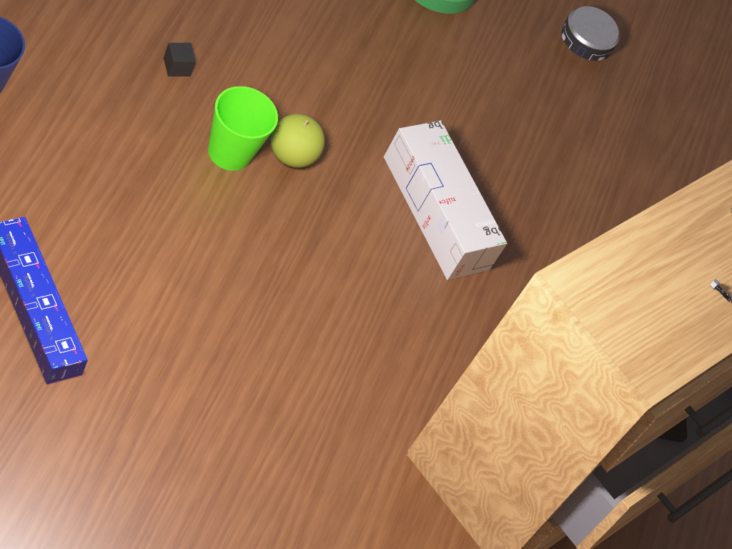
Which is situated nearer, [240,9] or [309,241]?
[309,241]

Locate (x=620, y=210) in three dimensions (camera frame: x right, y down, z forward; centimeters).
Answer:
(36.3, -9.1, 257.5)

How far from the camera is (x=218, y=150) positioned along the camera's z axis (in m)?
2.36

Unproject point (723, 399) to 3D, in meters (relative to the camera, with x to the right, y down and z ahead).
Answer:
(0.447, 0.156, 2.255)

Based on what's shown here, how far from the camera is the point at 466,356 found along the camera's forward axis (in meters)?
2.35

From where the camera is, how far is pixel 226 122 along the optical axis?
94.46 inches

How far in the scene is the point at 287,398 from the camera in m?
2.23

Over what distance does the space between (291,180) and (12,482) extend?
0.60m

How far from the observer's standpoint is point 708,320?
6.412 feet

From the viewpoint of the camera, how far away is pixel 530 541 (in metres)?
2.13

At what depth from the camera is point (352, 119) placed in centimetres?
250.9

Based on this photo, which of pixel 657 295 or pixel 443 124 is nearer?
pixel 657 295

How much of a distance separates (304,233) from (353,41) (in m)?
0.36

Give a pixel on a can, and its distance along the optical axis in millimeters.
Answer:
(590, 33), 2703 millimeters

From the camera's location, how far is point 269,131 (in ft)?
7.65

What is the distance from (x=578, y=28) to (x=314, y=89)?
1.464 ft

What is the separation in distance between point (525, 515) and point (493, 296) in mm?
406

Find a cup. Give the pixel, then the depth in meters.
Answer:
[240,126], 2.408 meters

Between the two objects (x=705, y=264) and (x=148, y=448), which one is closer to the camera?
(x=705, y=264)
